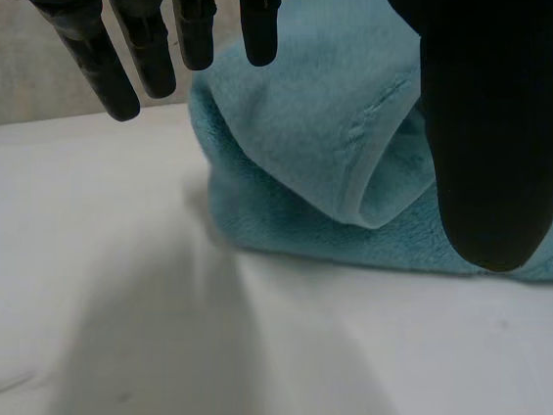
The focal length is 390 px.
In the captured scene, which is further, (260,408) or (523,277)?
(523,277)

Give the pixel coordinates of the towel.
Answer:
(329, 139)

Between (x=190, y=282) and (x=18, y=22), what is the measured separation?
23.06 inches

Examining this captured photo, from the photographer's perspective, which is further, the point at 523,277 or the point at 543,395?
the point at 523,277

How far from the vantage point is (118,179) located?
0.389m

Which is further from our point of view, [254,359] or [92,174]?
[92,174]

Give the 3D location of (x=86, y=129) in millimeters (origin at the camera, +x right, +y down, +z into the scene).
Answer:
(-284, -117, 566)

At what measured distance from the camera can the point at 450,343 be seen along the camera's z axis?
0.177 meters

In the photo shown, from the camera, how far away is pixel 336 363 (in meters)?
0.170

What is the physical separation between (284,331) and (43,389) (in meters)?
0.109

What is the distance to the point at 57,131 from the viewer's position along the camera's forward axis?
0.563 m

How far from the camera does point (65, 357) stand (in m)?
0.180

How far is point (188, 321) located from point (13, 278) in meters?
0.132

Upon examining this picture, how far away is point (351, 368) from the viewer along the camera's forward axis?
0.547 ft

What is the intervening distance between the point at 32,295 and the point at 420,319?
21.9 cm

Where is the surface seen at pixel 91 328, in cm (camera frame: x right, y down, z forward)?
(-9.6, 6.3, 19.7)

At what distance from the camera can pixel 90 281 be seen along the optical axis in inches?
9.25

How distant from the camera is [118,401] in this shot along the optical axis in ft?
0.516
